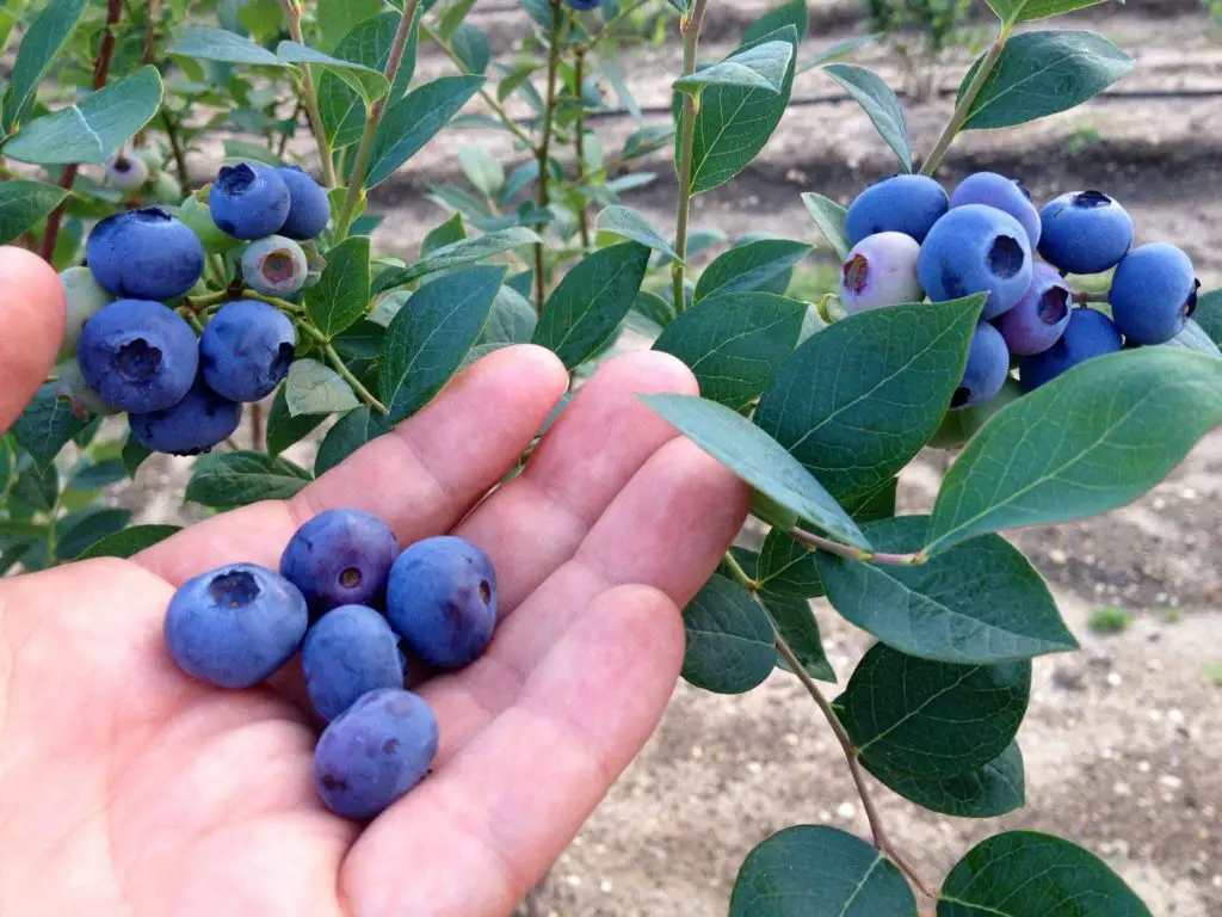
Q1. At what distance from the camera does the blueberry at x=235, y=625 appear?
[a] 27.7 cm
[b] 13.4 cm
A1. [a]

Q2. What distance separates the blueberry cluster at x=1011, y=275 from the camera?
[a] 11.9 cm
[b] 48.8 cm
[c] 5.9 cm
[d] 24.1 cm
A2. [d]

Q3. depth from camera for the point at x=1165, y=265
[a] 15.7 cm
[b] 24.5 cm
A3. [b]

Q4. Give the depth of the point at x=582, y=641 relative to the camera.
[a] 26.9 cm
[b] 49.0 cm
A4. [a]

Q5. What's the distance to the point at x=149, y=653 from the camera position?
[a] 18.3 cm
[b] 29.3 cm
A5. [b]

